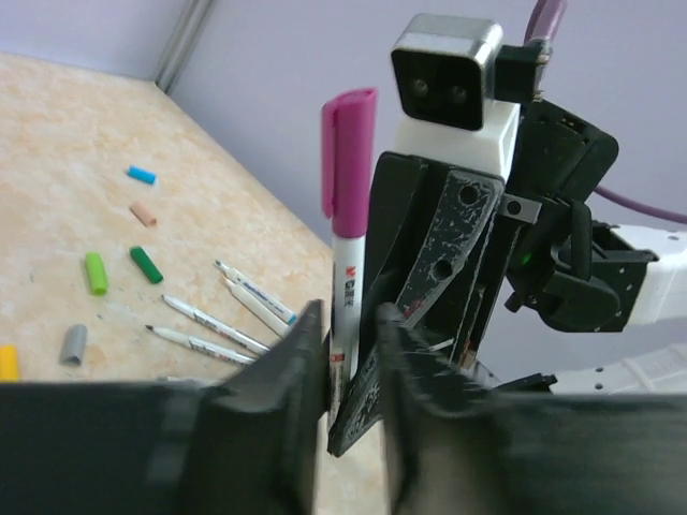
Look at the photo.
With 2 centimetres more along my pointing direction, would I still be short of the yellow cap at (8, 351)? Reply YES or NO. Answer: YES
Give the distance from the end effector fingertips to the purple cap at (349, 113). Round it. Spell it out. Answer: Eight centimetres
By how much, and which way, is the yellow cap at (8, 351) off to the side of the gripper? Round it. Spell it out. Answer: Twenty-two centimetres to the left
